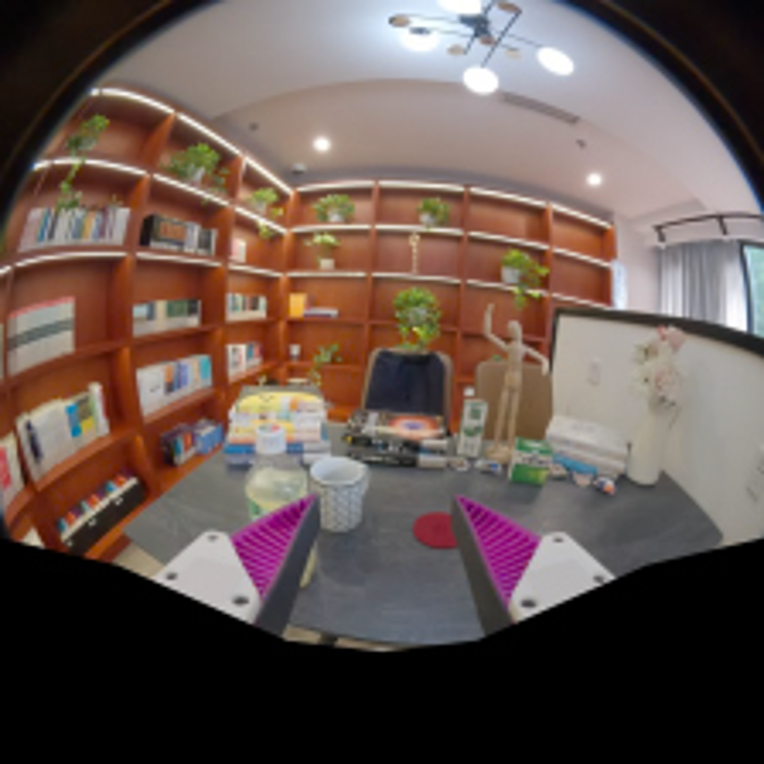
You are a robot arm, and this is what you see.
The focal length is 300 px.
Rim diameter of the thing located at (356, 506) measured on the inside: 7 cm
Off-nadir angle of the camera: 76°
